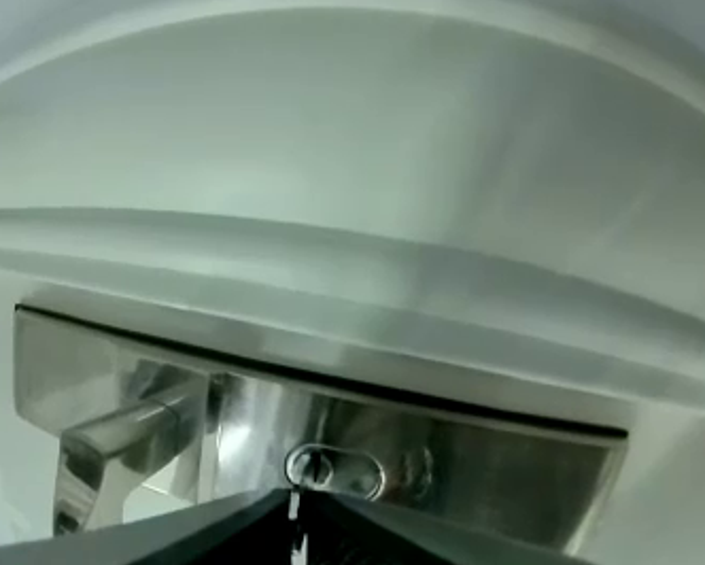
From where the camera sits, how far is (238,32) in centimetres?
8.7

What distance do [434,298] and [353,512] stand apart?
0.067 metres

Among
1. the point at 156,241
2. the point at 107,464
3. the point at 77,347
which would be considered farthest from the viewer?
the point at 77,347

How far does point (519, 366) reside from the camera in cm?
8.9

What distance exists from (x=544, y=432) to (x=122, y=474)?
15.1cm

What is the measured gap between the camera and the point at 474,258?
3.34 inches

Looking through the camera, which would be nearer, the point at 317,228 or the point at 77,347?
the point at 317,228

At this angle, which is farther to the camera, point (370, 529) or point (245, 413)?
point (245, 413)

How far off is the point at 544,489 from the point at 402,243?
0.108 m

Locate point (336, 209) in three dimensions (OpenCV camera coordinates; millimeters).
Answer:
(-4, -20, 88)

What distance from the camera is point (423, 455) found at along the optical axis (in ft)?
0.338

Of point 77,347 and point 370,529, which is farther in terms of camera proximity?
point 77,347

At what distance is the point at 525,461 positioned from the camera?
10.2cm

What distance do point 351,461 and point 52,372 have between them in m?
0.157

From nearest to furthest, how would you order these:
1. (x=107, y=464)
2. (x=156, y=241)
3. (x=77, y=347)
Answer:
(x=107, y=464)
(x=156, y=241)
(x=77, y=347)

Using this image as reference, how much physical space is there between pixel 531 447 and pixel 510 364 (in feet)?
0.137

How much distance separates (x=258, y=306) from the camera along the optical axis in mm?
96

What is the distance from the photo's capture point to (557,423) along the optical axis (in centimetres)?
10.4

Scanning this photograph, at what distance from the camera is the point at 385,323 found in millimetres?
94

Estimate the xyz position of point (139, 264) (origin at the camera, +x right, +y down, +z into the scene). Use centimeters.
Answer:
(-7.2, -0.8, 9.6)

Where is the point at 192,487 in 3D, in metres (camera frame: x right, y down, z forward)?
(-0.066, 0.086, 0.107)

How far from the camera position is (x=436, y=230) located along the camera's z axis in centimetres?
8.7

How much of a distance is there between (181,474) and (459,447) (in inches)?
4.42
